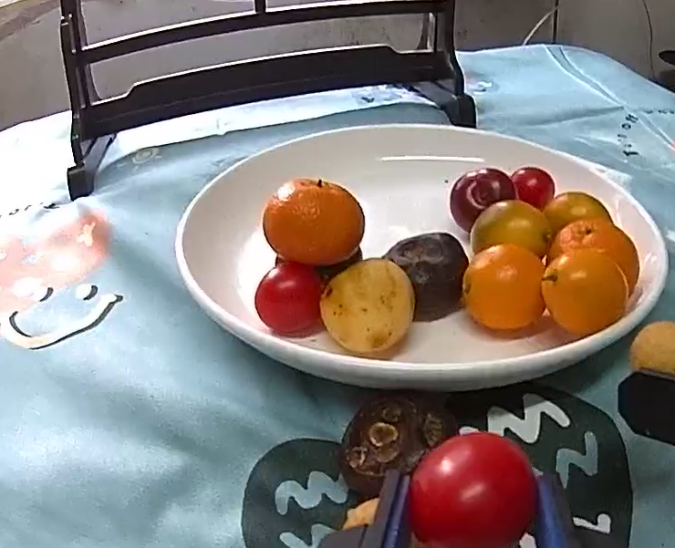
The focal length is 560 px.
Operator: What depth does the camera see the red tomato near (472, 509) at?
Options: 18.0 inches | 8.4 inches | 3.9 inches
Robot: 3.9 inches
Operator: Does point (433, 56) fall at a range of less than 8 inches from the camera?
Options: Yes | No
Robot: No
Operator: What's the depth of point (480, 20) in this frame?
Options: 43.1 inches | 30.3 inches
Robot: 43.1 inches
